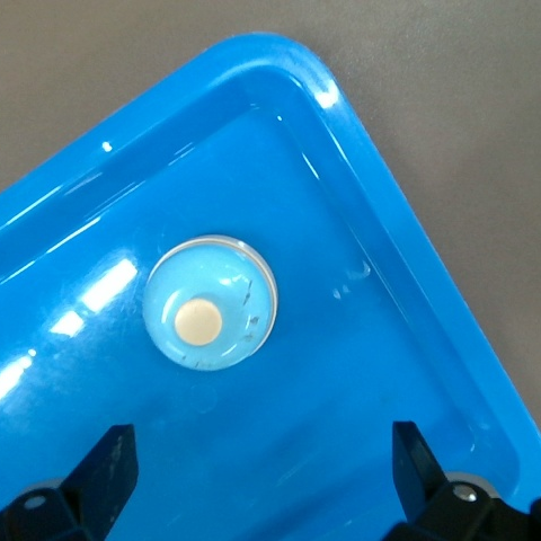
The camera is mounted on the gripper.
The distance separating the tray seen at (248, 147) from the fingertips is 13 cm.
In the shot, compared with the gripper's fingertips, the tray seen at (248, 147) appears higher.
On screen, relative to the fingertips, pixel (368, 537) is lower.
